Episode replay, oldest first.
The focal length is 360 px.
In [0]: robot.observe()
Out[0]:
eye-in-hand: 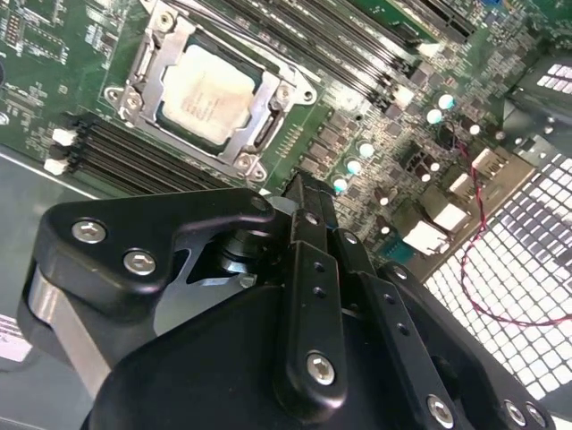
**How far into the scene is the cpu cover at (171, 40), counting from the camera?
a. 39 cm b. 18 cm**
b

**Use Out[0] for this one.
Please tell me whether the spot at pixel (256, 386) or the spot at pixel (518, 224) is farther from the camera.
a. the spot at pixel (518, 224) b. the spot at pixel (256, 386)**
a

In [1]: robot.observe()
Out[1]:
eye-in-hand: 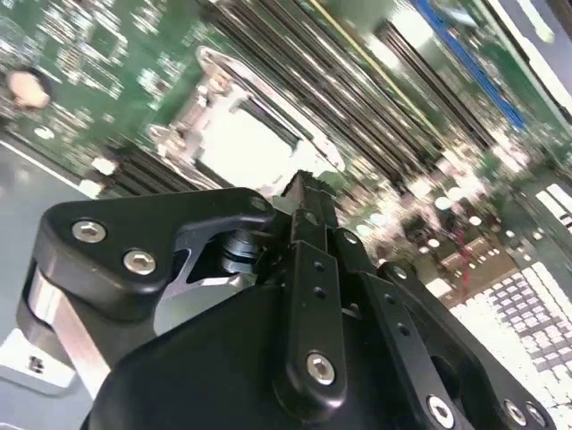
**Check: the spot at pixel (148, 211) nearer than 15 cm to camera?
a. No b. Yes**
b

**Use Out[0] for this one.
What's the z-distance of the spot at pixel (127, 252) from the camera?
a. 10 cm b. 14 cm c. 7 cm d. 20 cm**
c

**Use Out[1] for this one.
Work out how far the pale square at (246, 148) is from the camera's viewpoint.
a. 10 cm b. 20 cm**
b

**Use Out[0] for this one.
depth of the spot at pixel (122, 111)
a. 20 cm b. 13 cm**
a

